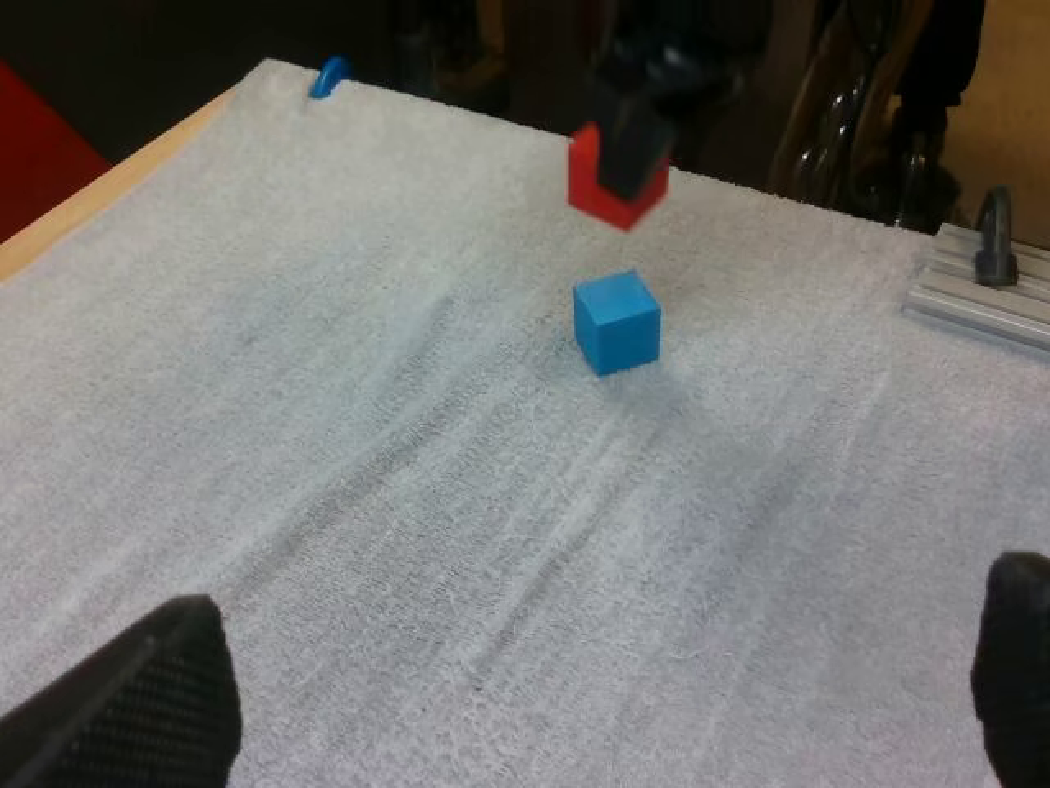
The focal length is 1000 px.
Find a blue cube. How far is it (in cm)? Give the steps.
Location: (617, 311)
Edges: (606, 278), (630, 367)
Apparent size = √((630 − 606)² + (367 − 278)²) = 92 px
True size ≈ 5.4 cm
Depth = focal length × true size ÷ apparent size = 1000 × 5.4 ÷ 92 = 58.7 cm
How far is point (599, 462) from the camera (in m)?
0.544
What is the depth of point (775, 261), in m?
0.654
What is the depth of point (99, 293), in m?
0.671
